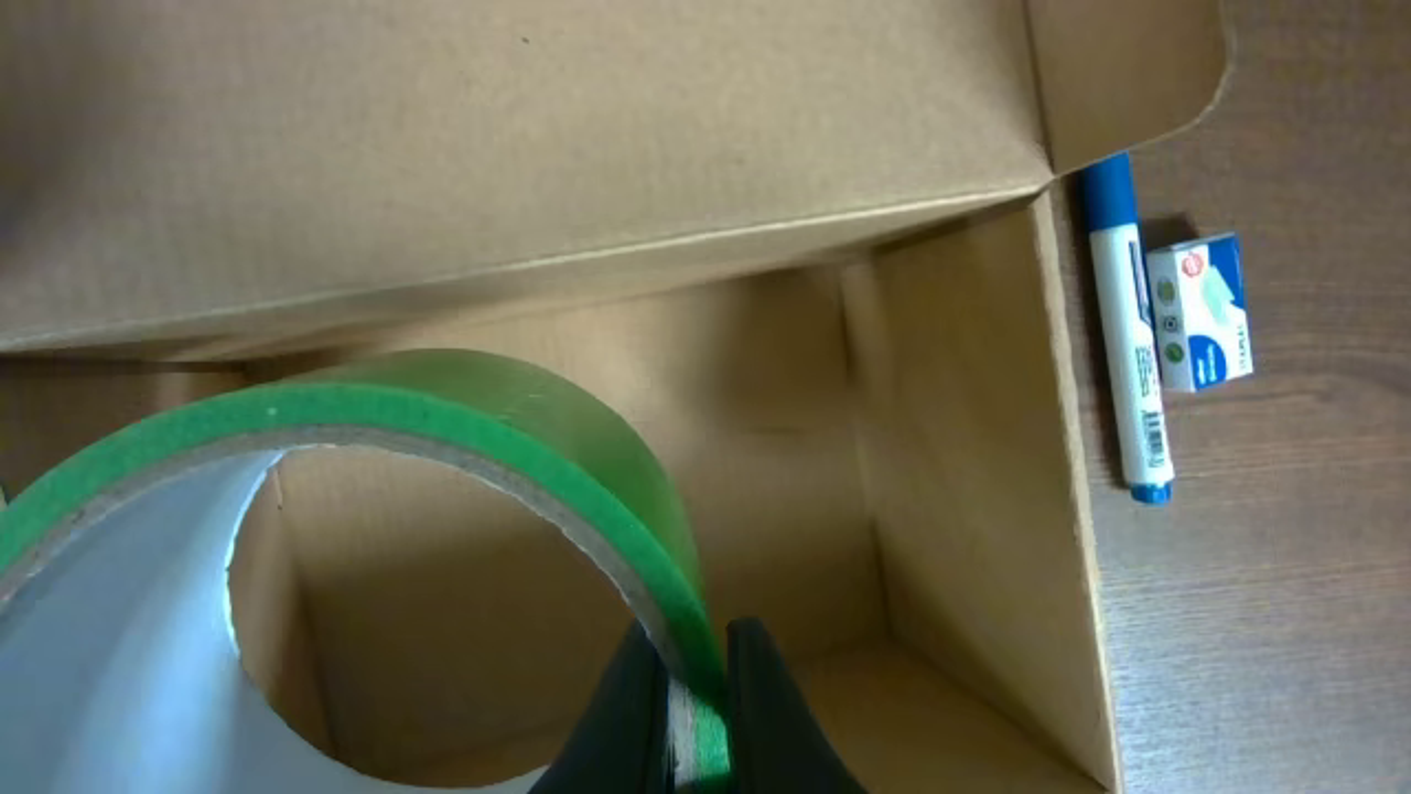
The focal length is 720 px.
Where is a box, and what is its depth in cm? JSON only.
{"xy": [1193, 267], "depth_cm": 25.1}
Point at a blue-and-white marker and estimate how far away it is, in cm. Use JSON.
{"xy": [1110, 195], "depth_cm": 24.5}
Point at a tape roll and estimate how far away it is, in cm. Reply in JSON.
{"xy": [135, 709], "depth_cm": 10.1}
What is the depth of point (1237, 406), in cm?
27.9
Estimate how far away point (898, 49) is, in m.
0.133
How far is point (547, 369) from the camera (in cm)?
22.1
